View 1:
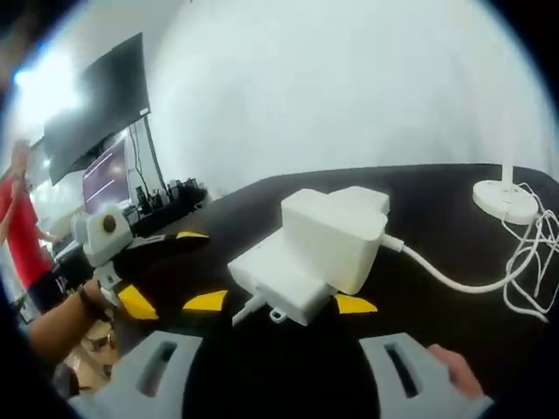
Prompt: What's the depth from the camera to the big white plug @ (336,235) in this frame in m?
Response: 0.09

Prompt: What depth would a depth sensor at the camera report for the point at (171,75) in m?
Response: 1.05

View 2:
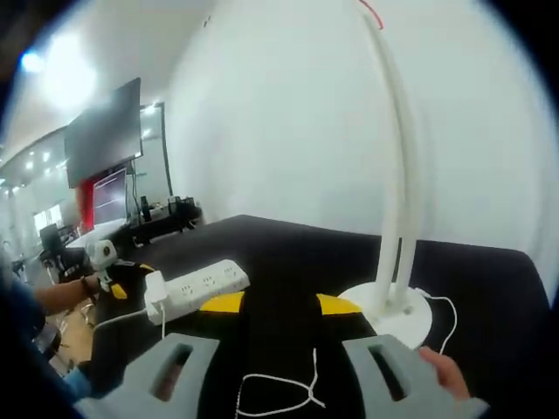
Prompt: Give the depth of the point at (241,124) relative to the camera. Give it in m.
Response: 0.77

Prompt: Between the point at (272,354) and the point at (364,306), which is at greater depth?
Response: point at (364,306)

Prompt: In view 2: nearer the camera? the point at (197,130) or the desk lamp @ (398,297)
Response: desk lamp @ (398,297)

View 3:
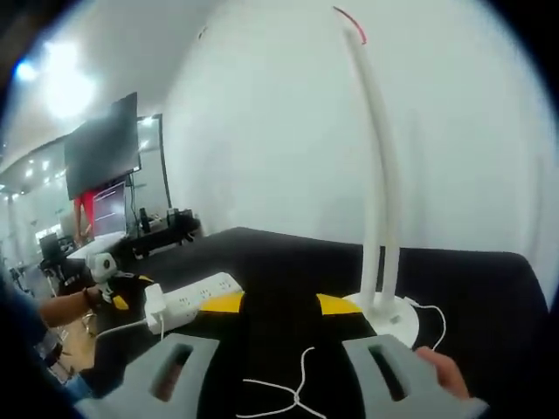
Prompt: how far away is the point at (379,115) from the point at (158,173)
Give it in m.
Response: 2.89

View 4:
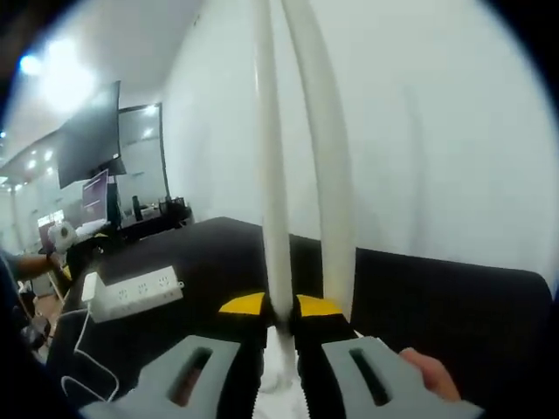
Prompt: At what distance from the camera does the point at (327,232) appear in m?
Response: 0.09

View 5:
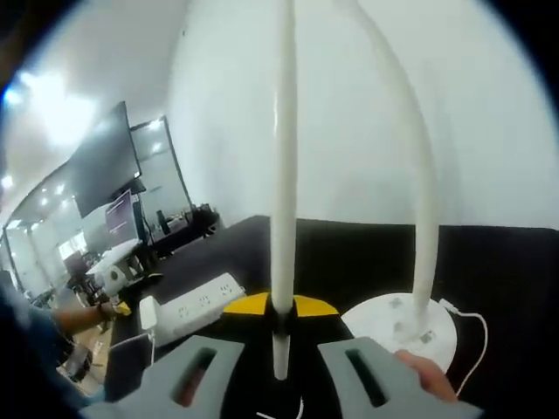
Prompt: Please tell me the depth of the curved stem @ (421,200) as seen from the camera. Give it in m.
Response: 0.09

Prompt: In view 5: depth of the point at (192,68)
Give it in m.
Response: 0.89

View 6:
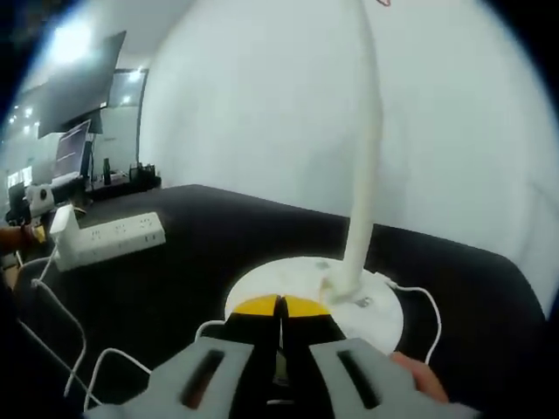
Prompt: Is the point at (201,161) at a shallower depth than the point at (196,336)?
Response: No

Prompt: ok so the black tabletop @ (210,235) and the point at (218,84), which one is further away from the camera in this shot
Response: point at (218,84)

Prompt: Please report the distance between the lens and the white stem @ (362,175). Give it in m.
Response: 0.11

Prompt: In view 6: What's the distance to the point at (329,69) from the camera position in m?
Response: 0.34

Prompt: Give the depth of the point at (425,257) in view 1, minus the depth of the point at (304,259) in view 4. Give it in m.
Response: -0.23

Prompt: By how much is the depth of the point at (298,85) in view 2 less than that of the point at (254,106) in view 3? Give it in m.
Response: 0.17

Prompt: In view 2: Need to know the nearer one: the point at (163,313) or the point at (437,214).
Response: point at (163,313)

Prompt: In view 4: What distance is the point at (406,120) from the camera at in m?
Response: 0.23

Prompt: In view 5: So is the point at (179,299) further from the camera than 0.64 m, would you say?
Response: No

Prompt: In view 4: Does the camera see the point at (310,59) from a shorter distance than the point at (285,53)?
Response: Yes

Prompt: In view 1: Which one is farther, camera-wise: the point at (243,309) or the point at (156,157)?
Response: point at (156,157)

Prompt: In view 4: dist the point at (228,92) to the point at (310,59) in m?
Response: 0.73

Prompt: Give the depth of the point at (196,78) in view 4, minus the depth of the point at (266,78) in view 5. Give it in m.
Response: 0.37

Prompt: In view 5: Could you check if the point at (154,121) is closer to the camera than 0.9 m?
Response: No

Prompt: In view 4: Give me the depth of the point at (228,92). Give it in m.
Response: 0.62

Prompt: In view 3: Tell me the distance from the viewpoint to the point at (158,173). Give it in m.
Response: 2.27

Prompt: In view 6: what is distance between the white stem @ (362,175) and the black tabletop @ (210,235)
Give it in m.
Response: 0.24

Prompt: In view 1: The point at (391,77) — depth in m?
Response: 0.35

